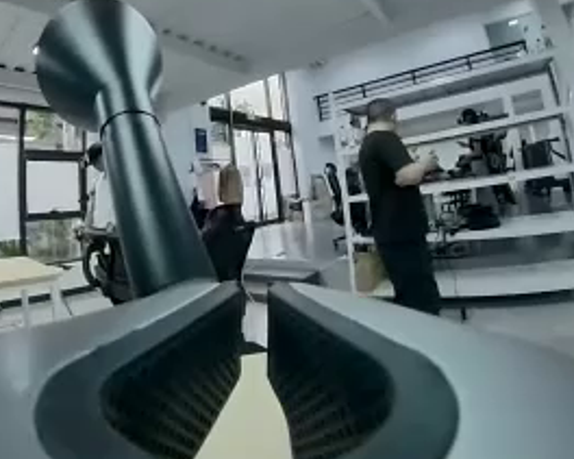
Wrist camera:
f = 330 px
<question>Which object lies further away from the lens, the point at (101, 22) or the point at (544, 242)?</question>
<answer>The point at (544, 242)</answer>
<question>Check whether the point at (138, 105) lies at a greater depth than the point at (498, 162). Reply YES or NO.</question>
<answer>NO</answer>
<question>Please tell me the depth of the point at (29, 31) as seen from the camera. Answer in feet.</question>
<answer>7.6 feet</answer>
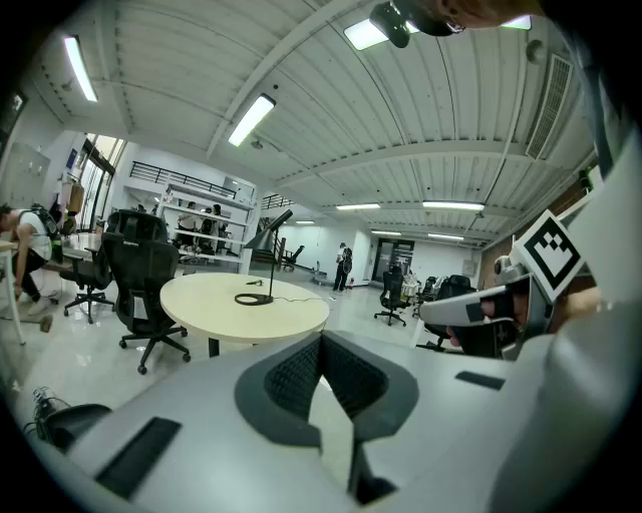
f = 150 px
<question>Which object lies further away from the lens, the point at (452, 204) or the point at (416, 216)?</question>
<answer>The point at (416, 216)</answer>
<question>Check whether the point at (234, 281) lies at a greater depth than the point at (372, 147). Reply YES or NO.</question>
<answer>NO</answer>
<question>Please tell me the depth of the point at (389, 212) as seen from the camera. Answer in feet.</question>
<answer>16.1 feet</answer>
